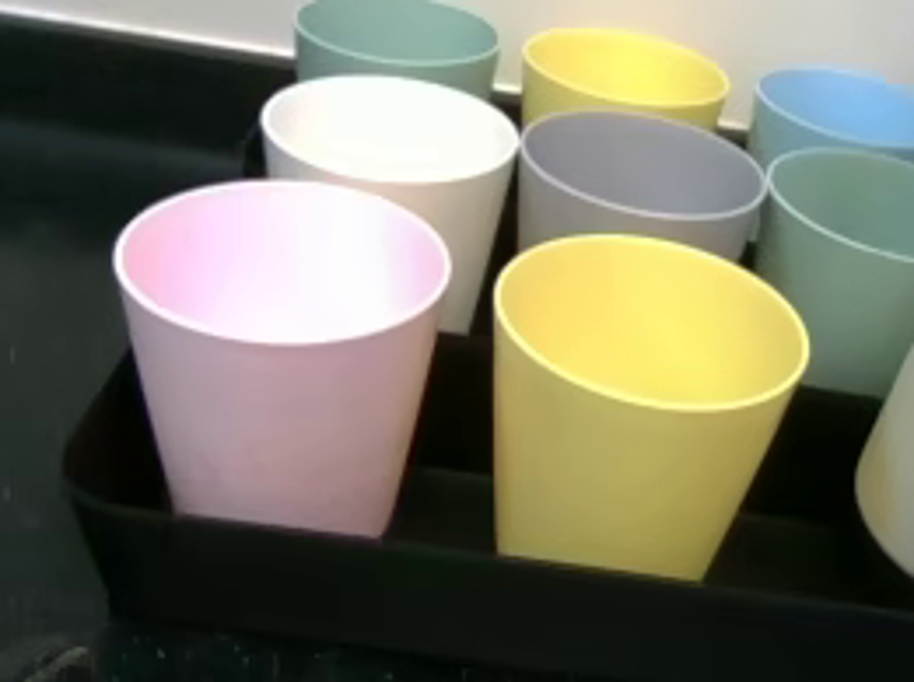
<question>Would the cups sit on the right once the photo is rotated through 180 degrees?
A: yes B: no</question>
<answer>B</answer>
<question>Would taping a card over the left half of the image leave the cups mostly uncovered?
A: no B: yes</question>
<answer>B</answer>
